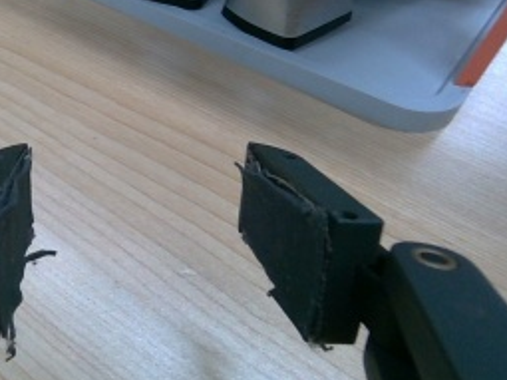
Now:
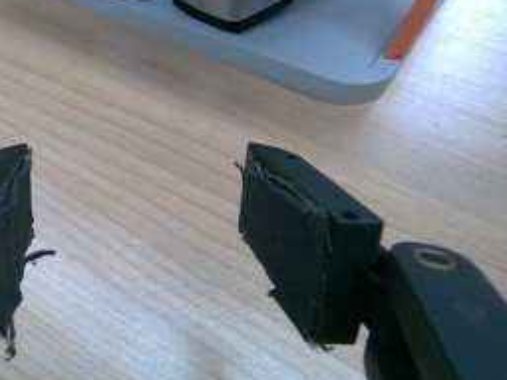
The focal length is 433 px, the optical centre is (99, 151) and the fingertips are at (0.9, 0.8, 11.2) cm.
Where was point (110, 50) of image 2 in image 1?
[154, 61]
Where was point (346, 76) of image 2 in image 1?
[410, 102]
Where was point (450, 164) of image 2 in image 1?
out of view
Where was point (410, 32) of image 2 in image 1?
[484, 58]
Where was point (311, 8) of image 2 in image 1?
[370, 26]
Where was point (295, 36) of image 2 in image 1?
[353, 56]
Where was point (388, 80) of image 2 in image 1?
[457, 108]
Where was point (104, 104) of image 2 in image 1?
[149, 118]
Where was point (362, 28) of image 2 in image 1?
[428, 51]
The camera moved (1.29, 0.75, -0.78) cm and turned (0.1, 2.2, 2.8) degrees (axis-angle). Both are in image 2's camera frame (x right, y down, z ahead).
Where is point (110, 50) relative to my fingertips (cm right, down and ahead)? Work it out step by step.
Match in image 1: (154, 61)
Lens distortion: small
Corrected for the turn = (154, 61) rotated by (-0.1, -2.2, -2.8) degrees = (133, 60)
Parallax in x = 133 − 110 = 23 px
Pixels from centre = 133 − 99 = 34 px
Depth = (focal length × move right − pixels from centre × move ahead) ÷ parallax = (433 × 1.29 − 34 × (-0.78)) ÷ 23 = (558.57 − (-26.52)) ÷ 23 = 585.09 ÷ 23 = 25.4 cm
Right of the camera = (x − centre x) × depth ÷ focal length = (110 − 99) × 25.4 ÷ 433 = 0.6 cm
Down from the camera = (y − centre y) × depth ÷ focal length = (50 − 151) × 25.4 ÷ 433 = -5.9 cm
Offset = (right, down, depth) − fingertips = (0.6, -5.9, 25.4) − (0.9, 0.8, 11.2) = (-0.3, -6.7, 14.2) cm
Would the fingertips close on that exact spot? no
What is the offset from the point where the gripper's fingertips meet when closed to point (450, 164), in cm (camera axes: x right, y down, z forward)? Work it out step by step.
Match in image 1: out of view, so can't triangulate
Depth by eye ≈ 17.5 cm
Right of the camera ≈ 14.4 cm
Down from the camera ≈ 0.5 cm
Offset = (right, down, depth) − fingertips = (14.4, 0.5, 17.5) − (0.9, 0.8, 11.2) = (13.5, -0.3, 6.3) cm
Would the fingertips close on that exact spot? no
